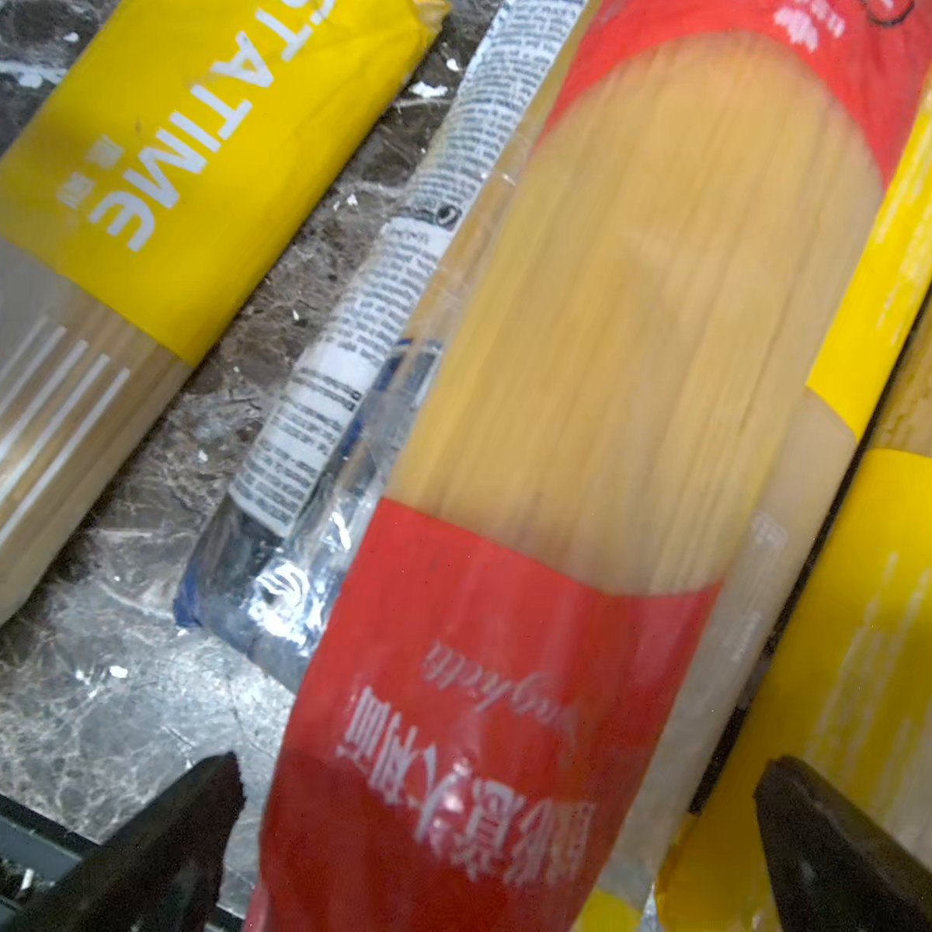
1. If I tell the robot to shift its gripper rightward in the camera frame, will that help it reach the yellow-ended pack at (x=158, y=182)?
no
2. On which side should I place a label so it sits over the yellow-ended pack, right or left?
left
